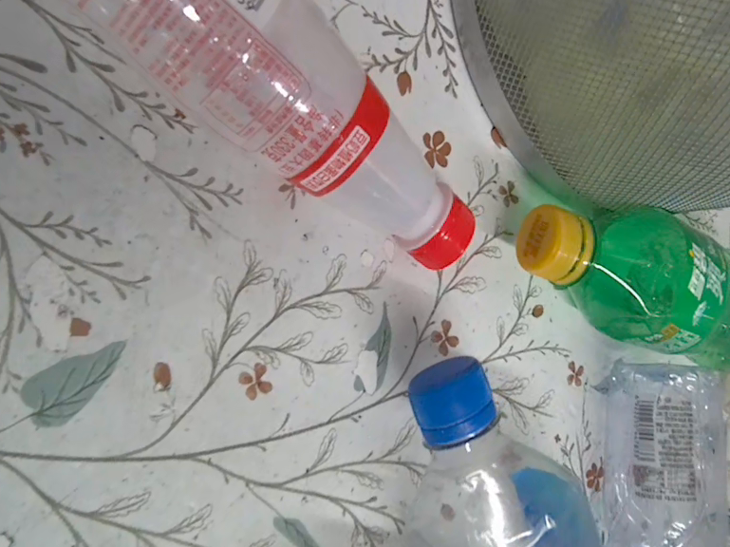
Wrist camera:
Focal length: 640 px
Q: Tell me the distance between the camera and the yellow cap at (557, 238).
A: about 26.8 cm
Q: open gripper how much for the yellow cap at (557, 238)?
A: about 3.3 cm
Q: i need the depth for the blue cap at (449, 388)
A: about 22.9 cm
